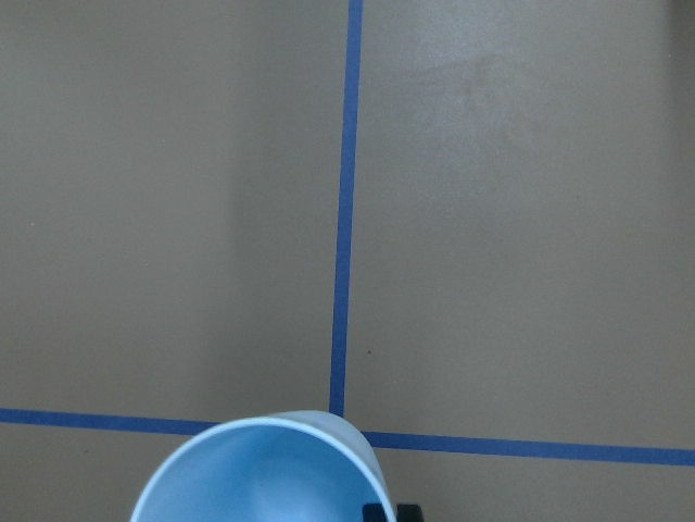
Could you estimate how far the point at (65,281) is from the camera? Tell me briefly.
The point at (65,281) has a depth from the camera of 36cm.
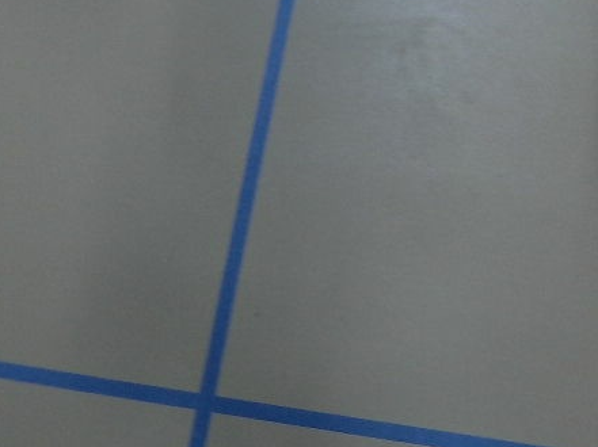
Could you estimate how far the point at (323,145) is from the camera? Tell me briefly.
The point at (323,145) has a depth from the camera of 40cm.
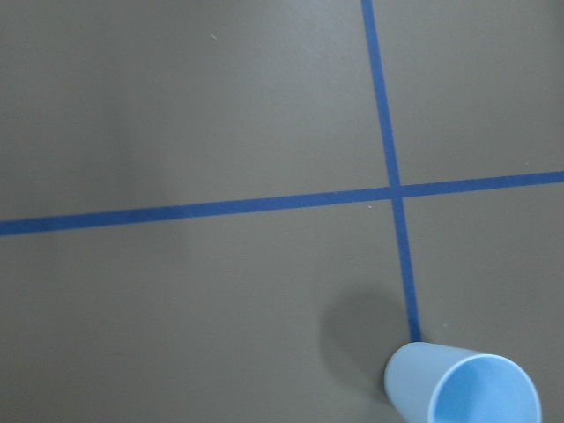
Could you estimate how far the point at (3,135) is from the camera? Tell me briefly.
The point at (3,135) has a depth from the camera of 31cm.
